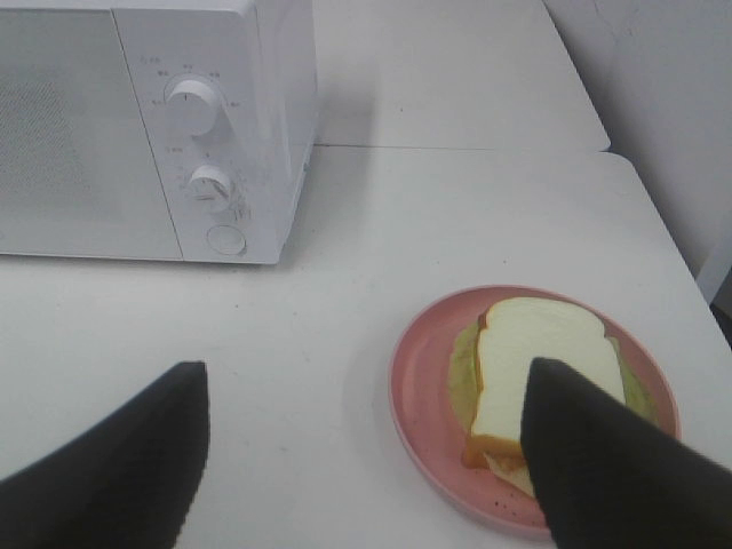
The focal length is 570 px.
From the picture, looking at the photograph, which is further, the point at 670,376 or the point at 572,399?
the point at 670,376

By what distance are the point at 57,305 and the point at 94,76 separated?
0.225 metres

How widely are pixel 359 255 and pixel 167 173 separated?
0.661ft

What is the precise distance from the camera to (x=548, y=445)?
0.107m

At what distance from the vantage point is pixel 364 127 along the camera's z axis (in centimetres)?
78.0

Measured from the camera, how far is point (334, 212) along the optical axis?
639 mm

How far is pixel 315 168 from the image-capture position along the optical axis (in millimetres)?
706

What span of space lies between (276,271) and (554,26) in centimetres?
76.0

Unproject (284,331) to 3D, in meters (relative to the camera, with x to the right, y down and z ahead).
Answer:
(-0.073, 0.070, 0.509)

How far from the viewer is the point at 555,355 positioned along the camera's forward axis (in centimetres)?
42.2

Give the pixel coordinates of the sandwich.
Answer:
(538, 351)

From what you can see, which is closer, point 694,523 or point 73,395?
point 694,523

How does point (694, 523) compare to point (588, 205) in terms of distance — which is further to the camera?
point (588, 205)

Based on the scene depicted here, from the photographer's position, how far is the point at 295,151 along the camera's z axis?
0.590 m

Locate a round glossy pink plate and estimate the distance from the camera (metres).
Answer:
(418, 390), 0.448 metres

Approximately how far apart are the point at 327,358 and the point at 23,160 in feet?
1.012

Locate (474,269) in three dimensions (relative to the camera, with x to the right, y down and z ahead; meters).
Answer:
(0.108, 0.016, 0.567)

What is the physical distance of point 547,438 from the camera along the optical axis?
10.8 centimetres

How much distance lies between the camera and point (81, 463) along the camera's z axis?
3.08 inches
